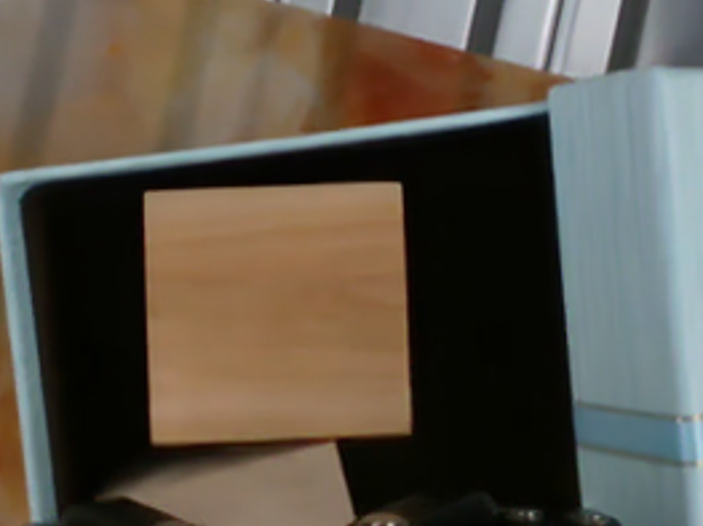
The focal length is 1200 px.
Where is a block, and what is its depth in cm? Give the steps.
Position in the image: (271, 260)
Opposite edges: (149, 318), (405, 308)
Span in pixels = sqrt((405 - 149)**2 + (318 - 308)**2) = 256 px
Physical span ~ 5.9 cm
Depth = focal length * physical span / span in pixels = 1200 * 5.9 / 256 = 27.7 cm
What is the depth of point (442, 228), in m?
0.281
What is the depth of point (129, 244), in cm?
28.4
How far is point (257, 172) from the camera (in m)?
0.278
